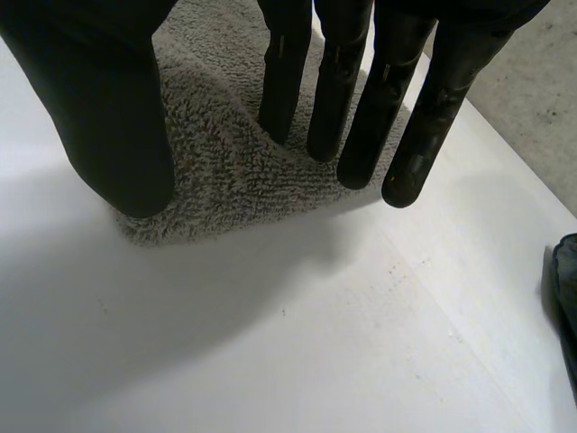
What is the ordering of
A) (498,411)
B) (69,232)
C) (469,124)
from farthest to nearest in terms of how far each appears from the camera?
1. (469,124)
2. (498,411)
3. (69,232)

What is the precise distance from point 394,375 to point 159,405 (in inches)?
3.91

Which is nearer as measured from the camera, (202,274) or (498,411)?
(202,274)

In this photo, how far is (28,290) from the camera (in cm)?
9.9

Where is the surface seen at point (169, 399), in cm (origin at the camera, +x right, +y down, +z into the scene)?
(-3.4, 5.4, 10.2)

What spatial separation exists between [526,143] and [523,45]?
6.37 inches

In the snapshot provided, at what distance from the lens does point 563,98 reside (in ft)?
1.851

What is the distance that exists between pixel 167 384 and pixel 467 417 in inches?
5.53

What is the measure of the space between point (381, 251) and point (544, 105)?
0.571 meters

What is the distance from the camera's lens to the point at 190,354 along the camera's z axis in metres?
0.112

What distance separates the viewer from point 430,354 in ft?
0.568

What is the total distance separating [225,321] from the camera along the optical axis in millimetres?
125

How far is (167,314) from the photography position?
0.115m

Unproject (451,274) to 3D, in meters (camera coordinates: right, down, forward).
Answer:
(0.108, 0.040, 0.229)

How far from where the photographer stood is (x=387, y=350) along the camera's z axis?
159 millimetres

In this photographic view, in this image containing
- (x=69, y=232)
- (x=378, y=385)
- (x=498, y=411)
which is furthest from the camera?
(x=498, y=411)

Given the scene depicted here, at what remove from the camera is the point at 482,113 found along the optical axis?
2.104 ft

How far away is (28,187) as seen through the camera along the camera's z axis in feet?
0.373

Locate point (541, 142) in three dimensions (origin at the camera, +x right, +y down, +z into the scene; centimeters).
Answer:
(43.3, -12.1, 59.5)

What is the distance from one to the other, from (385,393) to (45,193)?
147 mm

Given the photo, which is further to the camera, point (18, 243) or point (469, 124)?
point (469, 124)

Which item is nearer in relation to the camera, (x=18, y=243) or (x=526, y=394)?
(x=18, y=243)

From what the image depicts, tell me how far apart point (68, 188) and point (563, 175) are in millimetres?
713
